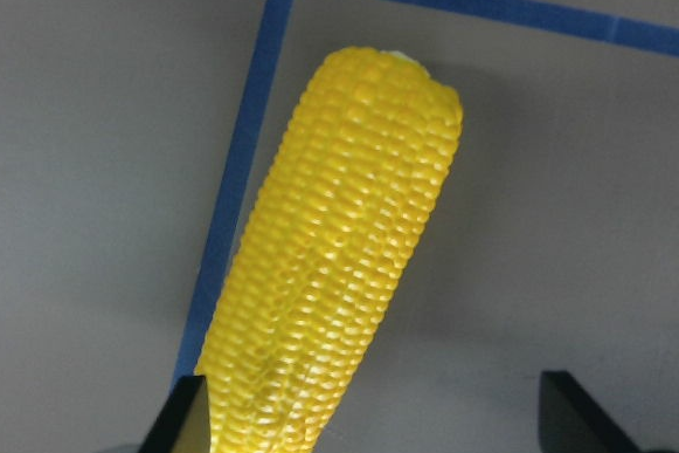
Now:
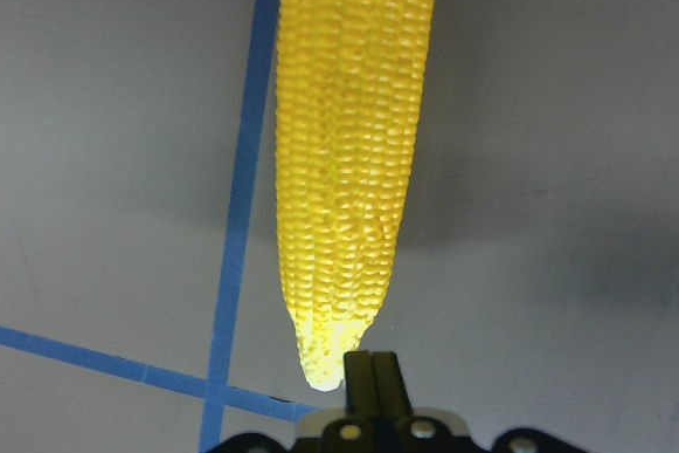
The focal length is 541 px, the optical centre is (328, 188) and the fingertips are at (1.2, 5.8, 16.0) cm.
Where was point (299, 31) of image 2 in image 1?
[286, 191]
